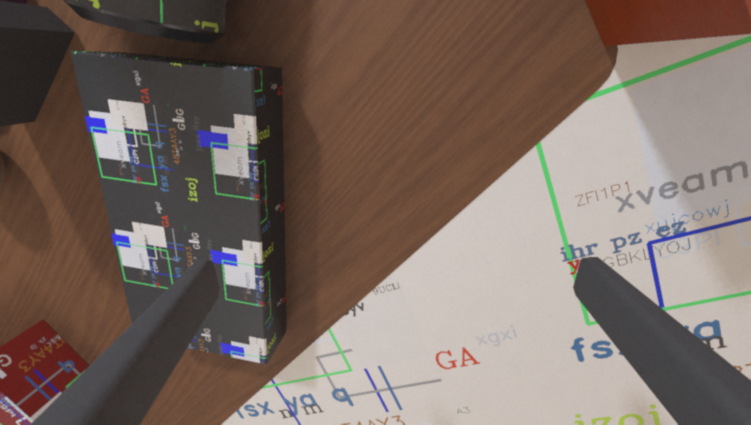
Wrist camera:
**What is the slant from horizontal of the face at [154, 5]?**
41°

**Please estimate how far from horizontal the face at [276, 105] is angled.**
90°

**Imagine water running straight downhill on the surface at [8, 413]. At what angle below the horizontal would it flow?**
0°

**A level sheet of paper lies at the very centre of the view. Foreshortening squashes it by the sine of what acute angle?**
65°

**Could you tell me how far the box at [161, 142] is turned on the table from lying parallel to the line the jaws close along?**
85°

